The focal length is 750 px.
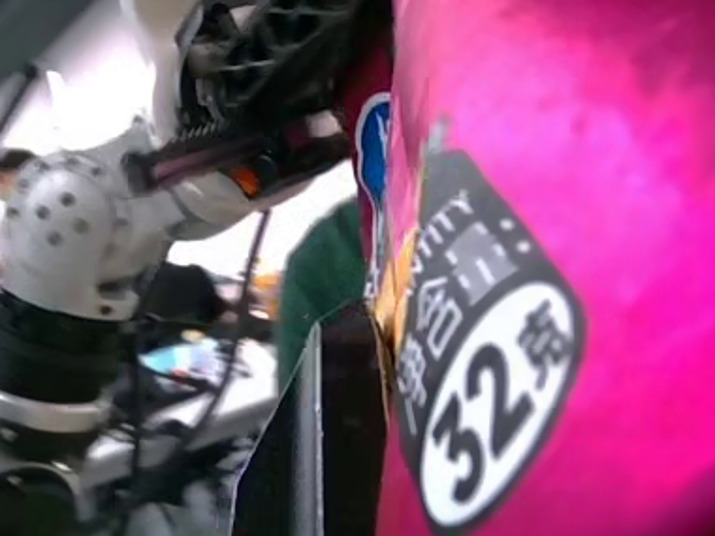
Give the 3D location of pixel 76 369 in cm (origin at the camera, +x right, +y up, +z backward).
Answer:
(-11.4, -4.1, -29.4)

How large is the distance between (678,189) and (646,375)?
0.042ft

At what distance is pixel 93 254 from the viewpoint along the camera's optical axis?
0.276 meters

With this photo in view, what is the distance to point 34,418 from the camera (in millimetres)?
292

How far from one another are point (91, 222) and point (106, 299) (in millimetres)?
33

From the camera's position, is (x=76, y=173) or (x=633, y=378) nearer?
(x=633, y=378)

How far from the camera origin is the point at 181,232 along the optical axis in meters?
0.282

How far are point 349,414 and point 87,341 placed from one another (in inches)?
9.54

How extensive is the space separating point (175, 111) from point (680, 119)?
19.5 cm

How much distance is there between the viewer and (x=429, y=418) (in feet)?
0.211

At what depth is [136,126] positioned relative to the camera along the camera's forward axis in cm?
26.8

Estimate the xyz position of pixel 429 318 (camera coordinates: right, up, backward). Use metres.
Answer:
(0.007, -0.005, -0.068)

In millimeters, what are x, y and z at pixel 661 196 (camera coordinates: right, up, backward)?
(21, 5, -51)

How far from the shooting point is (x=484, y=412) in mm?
56

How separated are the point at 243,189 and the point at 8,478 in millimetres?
159

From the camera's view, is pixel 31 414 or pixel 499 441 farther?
pixel 31 414

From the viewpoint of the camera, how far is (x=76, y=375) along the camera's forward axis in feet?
0.967

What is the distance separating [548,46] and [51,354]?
26.8 cm

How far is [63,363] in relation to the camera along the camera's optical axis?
29.1 centimetres

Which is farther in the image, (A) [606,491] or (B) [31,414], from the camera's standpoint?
(B) [31,414]

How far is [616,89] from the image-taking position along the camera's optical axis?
2.24 inches
